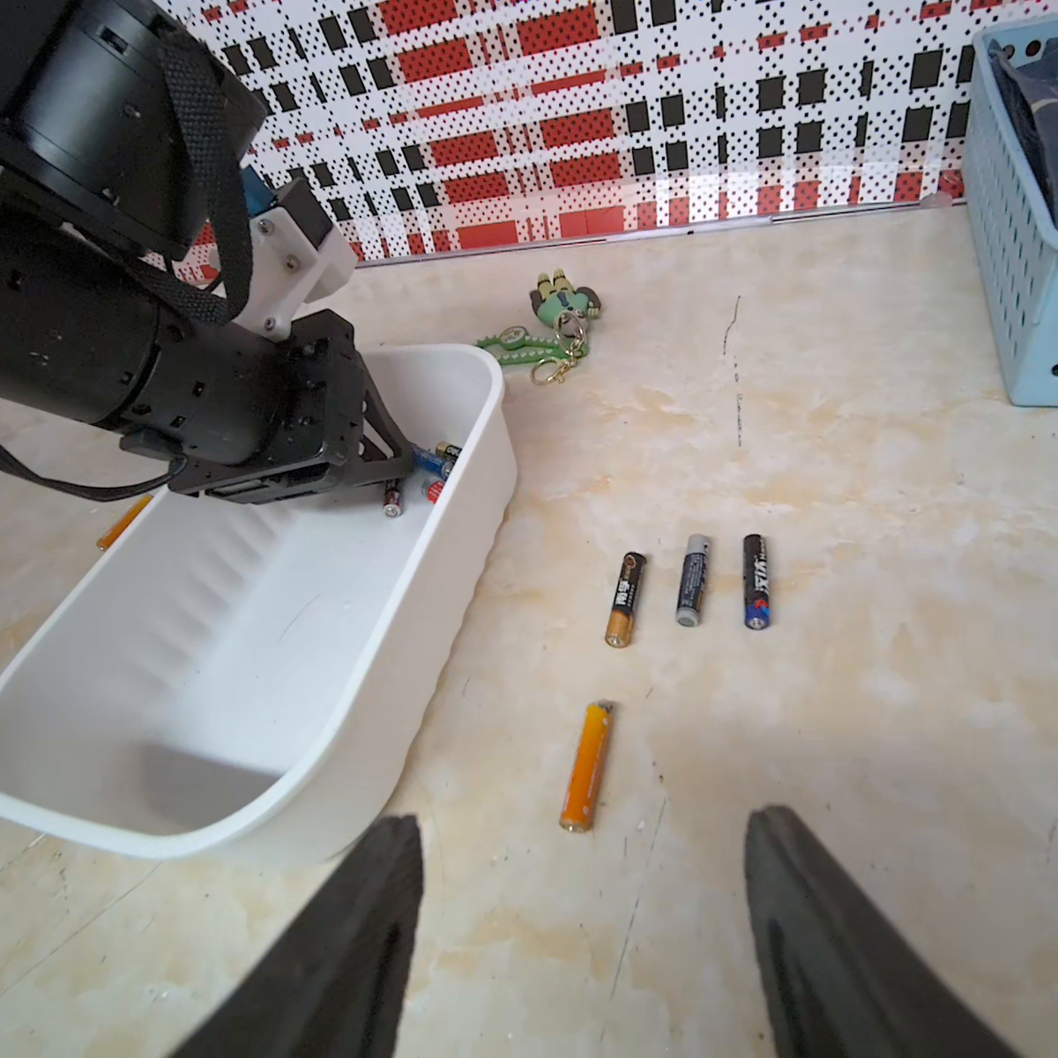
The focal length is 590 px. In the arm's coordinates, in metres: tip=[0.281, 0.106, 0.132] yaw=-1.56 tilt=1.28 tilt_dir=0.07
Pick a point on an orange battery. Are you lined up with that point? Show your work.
Orange battery: pixel (597, 725)
Spot straight below the gripper: (665, 1014)
Offset right in the picture ≈ -0.017 m
Offset up in the picture ≈ 0.082 m
Picture right, in the arm's axes = (cos(yaw), sin(yaw)) = (cos(-1.56), sin(-1.56)) = (0.011, -1.000)
Picture up, in the arm's axes = (-sin(yaw), cos(yaw)) = (1.000, 0.011)
Move = offset right · picture right + offset up · picture up = -0.017 · (0.011, -1.000) + 0.082 · (1.000, 0.011) = (0.082, 0.018) m
Goal = tip + move = (0.281, 0.106) + (0.082, 0.018) = (0.363, 0.124) m
Length of the move = √(0.082² + 0.018²) = 0.084 m
Lined up (within 0.02 m)? 0.084 ≥ 0.02, so no
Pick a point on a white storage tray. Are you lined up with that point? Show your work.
White storage tray: pixel (209, 703)
Spot straight below the gripper: (665, 1014)
Offset right in the picture ≈ -0.208 m
Offset up in the picture ≈ 0.115 m
Picture right, in the arm's axes = (cos(yaw), sin(yaw)) = (cos(-1.56), sin(-1.56)) = (0.011, -1.000)
Picture up, in the arm's axes = (-sin(yaw), cos(yaw)) = (1.000, 0.011)
Move = offset right · picture right + offset up · picture up = -0.208 · (0.011, -1.000) + 0.115 · (1.000, 0.011) = (0.113, 0.209) m
Goal = tip + move = (0.281, 0.106) + (0.113, 0.209) = (0.394, 0.315) m
Length of the move = √(0.113² + 0.209²) = 0.238 m
Lined up (within 0.02 m)? 0.238 ≥ 0.02, so no
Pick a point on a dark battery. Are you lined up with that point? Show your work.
Dark battery: pixel (756, 567)
Spot straight below the gripper: (665, 1014)
Offset right in the picture ≈ 0.057 m
Offset up in the picture ≈ 0.142 m
Picture right, in the arm's axes = (cos(yaw), sin(yaw)) = (cos(-1.56), sin(-1.56)) = (0.011, -1.000)
Picture up, in the arm's axes = (-sin(yaw), cos(yaw)) = (1.000, 0.011)
Move = offset right · picture right + offset up · picture up = 0.057 · (0.011, -1.000) + 0.142 · (1.000, 0.011) = (0.143, -0.055) m
Goal = tip + move = (0.281, 0.106) + (0.143, -0.055) = (0.424, 0.051) m
Length of the move = √(0.143² + (-0.055)²) = 0.153 m
Lined up (within 0.02 m)? 0.153 ≥ 0.02, so no
